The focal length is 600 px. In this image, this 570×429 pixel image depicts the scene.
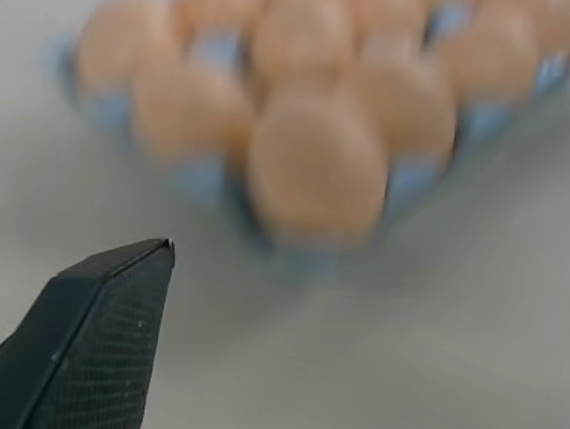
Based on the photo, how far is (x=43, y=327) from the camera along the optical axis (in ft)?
0.227

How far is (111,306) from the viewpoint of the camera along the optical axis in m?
0.076

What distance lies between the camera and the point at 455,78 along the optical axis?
21.7 cm

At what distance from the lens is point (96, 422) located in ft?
0.234

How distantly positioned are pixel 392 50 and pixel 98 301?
6.40 inches

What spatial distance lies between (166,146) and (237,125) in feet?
0.077

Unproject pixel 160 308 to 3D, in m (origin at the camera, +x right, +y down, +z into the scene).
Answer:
(-0.020, 0.015, 0.097)

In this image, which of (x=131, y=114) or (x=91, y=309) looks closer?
(x=91, y=309)

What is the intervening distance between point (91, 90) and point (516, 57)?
153 mm

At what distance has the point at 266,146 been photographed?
18.6cm

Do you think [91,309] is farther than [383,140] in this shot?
No

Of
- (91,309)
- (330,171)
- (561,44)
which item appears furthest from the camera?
(561,44)

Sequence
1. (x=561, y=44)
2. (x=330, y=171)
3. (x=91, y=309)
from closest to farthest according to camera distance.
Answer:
(x=91, y=309) → (x=330, y=171) → (x=561, y=44)

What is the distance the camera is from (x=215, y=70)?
0.671 ft

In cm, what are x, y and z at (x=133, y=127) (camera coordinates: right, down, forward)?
(-4.8, -2.8, 19.6)

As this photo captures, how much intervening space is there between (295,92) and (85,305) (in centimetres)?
13.5

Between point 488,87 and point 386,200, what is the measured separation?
0.203 feet

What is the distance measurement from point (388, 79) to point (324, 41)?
3.2 centimetres

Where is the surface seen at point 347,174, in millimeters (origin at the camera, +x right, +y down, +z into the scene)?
(19, -12, 180)

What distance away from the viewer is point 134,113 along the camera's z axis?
195mm

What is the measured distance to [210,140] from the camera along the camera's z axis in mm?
192

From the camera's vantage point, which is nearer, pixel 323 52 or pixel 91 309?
pixel 91 309

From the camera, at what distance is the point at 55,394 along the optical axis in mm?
63
